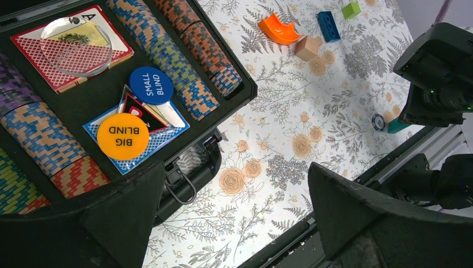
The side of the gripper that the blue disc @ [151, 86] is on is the left.
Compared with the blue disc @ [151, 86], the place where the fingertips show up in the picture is lower.
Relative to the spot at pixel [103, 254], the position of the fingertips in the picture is higher.
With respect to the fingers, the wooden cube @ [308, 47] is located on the right.
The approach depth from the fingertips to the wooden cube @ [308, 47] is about 12.6 inches.
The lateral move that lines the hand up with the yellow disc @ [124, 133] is 4.5 inches to the left.
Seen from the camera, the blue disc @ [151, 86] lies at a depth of 10.6 inches.
